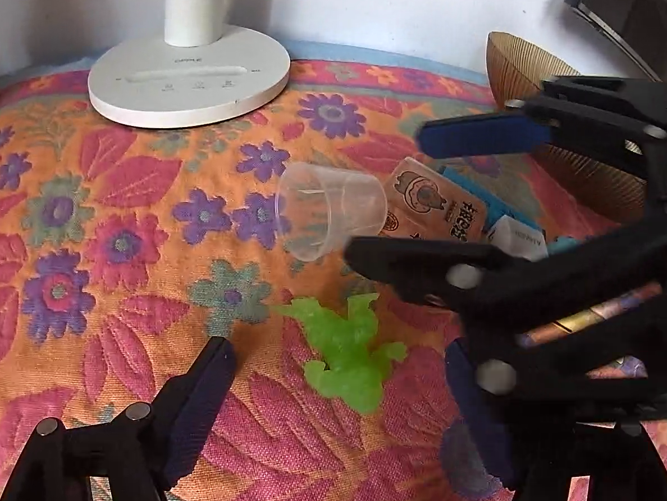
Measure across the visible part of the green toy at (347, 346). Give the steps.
True size: about 4.4 cm
Edge pixels: (330, 308), (377, 410)
Size in the image = sqrt((377 - 330)^2 + (410 - 308)^2) = 112 px
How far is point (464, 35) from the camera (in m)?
0.358
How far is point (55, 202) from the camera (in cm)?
13.2
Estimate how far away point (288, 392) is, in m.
0.116
